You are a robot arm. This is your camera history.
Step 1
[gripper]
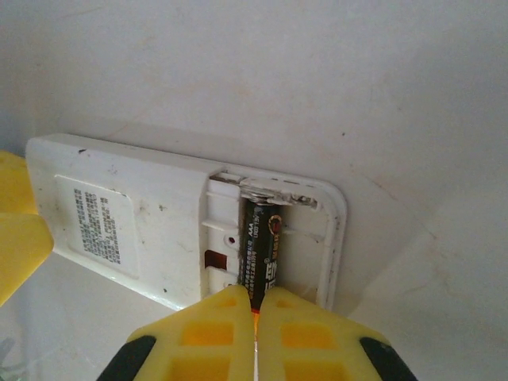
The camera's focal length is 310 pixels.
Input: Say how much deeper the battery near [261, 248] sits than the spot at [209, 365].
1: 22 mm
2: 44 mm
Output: 1: 22 mm
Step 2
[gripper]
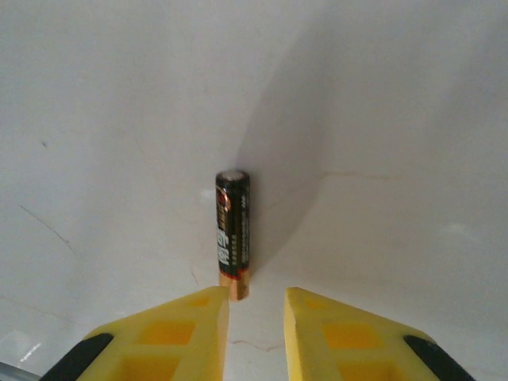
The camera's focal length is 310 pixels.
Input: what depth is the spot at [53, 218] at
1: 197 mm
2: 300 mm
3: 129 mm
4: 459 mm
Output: 3: 129 mm
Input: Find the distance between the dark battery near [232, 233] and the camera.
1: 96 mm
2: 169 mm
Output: 1: 96 mm
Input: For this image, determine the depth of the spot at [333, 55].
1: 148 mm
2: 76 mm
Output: 2: 76 mm
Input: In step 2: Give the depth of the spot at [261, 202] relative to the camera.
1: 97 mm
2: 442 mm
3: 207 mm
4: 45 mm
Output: 1: 97 mm
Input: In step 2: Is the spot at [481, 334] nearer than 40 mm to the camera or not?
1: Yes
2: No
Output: 2: No
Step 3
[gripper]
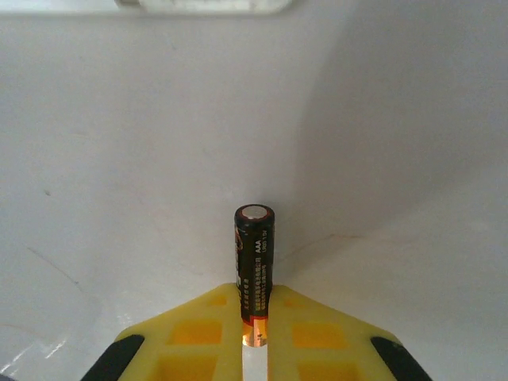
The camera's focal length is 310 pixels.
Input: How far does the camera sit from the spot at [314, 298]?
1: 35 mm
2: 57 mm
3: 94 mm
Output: 3: 94 mm
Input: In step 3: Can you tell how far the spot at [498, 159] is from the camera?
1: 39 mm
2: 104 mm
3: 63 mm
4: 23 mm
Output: 3: 63 mm
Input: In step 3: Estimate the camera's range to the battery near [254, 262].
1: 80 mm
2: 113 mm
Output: 1: 80 mm
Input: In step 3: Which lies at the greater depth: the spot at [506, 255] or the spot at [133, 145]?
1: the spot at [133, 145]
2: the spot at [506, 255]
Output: 1: the spot at [133, 145]
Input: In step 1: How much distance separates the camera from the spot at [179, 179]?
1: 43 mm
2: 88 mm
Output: 2: 88 mm
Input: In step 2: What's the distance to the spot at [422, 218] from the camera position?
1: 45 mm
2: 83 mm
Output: 2: 83 mm
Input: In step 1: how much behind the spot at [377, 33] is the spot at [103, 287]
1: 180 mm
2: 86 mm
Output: 2: 86 mm
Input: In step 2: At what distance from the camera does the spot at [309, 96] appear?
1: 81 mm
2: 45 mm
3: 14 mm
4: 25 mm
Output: 1: 81 mm
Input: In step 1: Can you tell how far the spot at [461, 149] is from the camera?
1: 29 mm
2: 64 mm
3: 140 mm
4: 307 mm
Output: 2: 64 mm
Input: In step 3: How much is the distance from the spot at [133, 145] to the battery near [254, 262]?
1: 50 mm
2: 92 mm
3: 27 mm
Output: 1: 50 mm
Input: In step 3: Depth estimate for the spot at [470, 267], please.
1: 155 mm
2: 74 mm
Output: 2: 74 mm
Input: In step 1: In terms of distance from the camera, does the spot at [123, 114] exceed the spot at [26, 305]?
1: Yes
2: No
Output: 2: No
